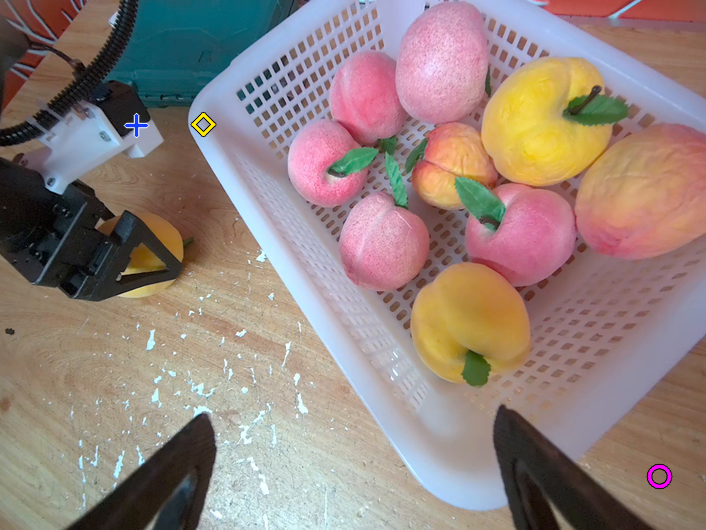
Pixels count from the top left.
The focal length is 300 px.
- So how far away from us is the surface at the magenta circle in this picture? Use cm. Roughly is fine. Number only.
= 21
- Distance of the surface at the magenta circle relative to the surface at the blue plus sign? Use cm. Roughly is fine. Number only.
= 47
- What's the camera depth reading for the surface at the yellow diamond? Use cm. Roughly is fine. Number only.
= 25
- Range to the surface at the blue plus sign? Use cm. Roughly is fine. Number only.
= 25
